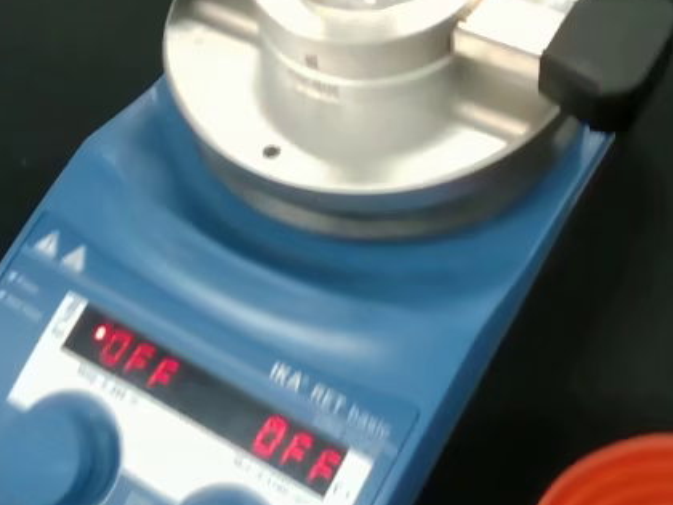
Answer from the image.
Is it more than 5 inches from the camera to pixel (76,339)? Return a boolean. True
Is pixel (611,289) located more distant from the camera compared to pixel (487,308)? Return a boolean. True
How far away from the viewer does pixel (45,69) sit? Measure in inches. 18.4
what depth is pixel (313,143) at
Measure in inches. 11.7
